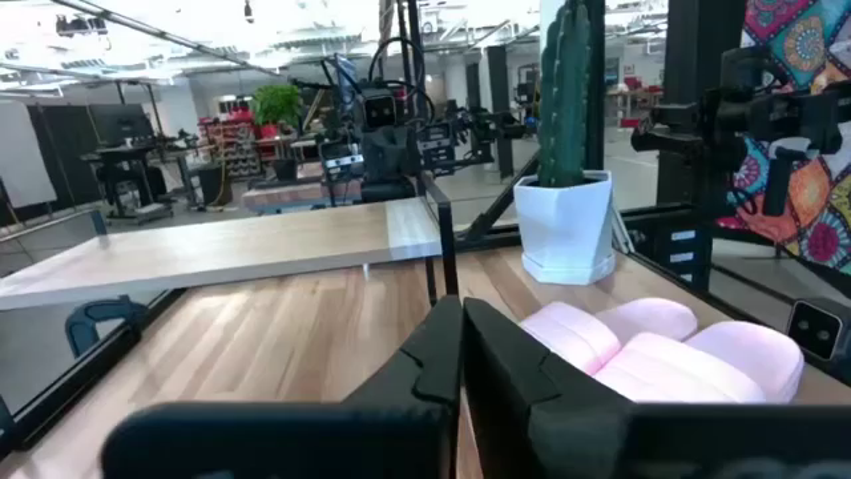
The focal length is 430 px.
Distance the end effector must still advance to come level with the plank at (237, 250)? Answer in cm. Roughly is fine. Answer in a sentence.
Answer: Depth-wise, along the approach, the plank at (237, 250) lies in front of the fingers by 28 cm.
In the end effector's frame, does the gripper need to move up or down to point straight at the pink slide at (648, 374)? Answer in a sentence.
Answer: For pointing at the pink slide at (648, 374), the required vertical shift in the tool frame is down.
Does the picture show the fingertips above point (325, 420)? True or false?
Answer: True.
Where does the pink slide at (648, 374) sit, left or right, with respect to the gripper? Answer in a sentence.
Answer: To reach the pink slide at (648, 374), the hand has to go right.
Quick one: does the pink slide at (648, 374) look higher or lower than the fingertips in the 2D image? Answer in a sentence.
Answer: The pink slide at (648, 374) is lower in the 2D image.
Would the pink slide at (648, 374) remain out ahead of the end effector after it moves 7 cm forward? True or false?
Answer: true
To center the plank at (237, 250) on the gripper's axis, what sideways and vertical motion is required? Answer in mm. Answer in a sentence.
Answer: Aligning the claw with the plank at (237, 250) in the gripper's own frame takes 190 mm left and 88 mm down.
